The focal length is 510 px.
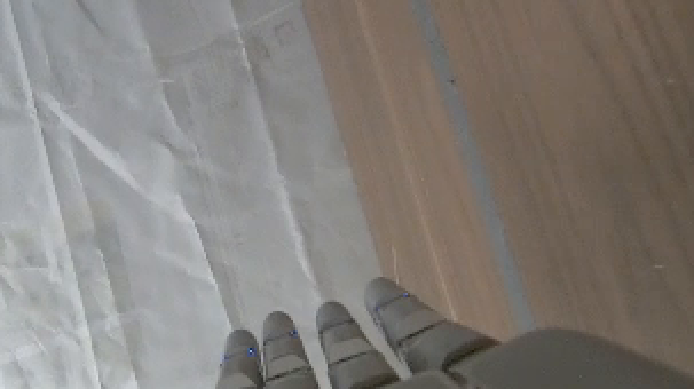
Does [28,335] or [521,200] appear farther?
[28,335]

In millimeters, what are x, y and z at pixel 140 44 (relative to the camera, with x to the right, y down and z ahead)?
(-230, -157, 563)

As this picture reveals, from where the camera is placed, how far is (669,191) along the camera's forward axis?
0.587ft

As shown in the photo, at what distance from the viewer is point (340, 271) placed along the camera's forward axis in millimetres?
535

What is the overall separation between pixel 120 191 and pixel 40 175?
0.097m

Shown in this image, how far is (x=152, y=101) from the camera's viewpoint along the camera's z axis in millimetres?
549

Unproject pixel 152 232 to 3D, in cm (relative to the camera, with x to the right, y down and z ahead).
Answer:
(-20.5, 3.4, 51.5)

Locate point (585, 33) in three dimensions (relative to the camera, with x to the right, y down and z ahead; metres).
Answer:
(0.070, -0.044, 0.197)

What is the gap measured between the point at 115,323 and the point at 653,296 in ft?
1.485

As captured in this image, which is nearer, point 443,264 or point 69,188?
point 443,264

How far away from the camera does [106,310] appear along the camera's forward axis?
0.489 metres

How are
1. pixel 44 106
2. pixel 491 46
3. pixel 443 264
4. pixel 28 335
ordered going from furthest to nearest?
1. pixel 44 106
2. pixel 28 335
3. pixel 443 264
4. pixel 491 46

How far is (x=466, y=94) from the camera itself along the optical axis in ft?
0.931

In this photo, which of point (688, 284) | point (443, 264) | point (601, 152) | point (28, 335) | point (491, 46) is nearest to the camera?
point (688, 284)

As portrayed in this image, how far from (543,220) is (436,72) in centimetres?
10.1

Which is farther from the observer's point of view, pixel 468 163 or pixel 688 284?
pixel 468 163

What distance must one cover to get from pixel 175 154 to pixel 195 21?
14.1cm

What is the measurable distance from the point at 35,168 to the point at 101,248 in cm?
11.8

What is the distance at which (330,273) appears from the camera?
53.3cm

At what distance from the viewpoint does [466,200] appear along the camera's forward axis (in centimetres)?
31.2

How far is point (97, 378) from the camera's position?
1.545ft

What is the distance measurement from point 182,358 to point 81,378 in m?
0.112

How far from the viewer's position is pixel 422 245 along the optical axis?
401mm
